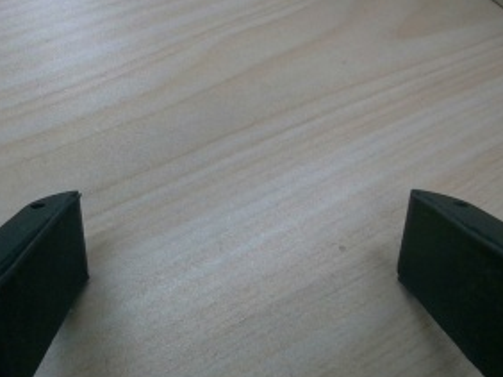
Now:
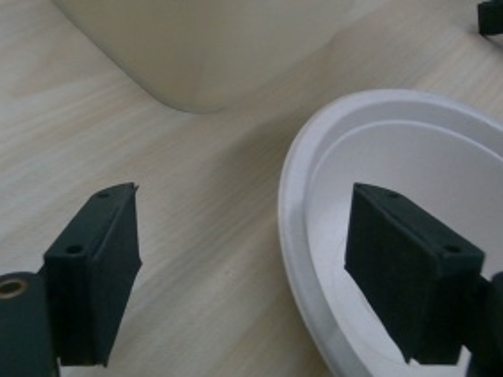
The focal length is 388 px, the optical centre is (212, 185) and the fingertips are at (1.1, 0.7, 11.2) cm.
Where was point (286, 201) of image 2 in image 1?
out of view
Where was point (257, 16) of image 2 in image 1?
out of view
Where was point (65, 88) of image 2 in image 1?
[453, 33]
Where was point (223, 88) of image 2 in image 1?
out of view
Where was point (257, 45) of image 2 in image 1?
out of view
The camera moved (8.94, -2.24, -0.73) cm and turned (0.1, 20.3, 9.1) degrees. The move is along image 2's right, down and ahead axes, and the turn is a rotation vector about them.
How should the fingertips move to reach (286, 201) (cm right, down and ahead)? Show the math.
In image 1: out of view, so can't triangulate
Depth by eye ≈ 12.3 cm
Right of the camera = (x - centre x) × depth / focal length = (286 - 212) × 12.3 / 388 = 2.3 cm
Down from the camera = (y - centre y) × depth / focal length = (201 - 185) × 12.3 / 388 = 0.5 cm
Offset = (right, down, depth) - fingertips = (2.3, 0.5, 12.3) - (1.1, 0.7, 11.2) = (1.2, -0.2, 1.1) cm
Between the fingers? maybe
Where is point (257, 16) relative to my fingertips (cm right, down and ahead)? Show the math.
In image 1: out of view, so can't triangulate
Depth by eye ≈ 14.2 cm
Right of the camera = (x - centre x) × depth / focal length = (257 - 212) × 14.2 / 388 = 1.6 cm
Down from the camera = (y - centre y) × depth / focal length = (16 - 185) × 14.2 / 388 = -6.2 cm
Offset = (right, down, depth) - fingertips = (1.6, -6.2, 14.2) - (1.1, 0.7, 11.2) = (0.5, -6.9, 3.0) cm
Between the fingers? no
